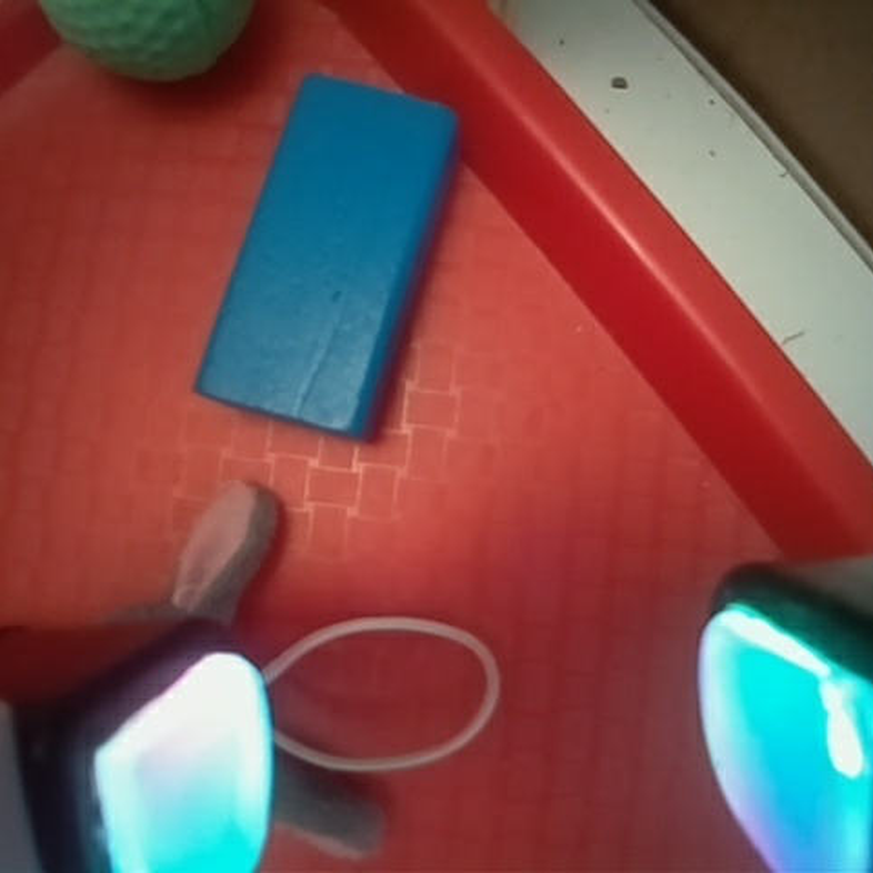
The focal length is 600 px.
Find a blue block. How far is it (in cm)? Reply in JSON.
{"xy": [328, 250], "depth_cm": 10.1}
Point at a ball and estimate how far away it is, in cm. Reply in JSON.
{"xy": [146, 31], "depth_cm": 9.1}
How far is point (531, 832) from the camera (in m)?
0.111
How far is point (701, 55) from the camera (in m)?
0.126
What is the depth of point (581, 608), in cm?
11.5
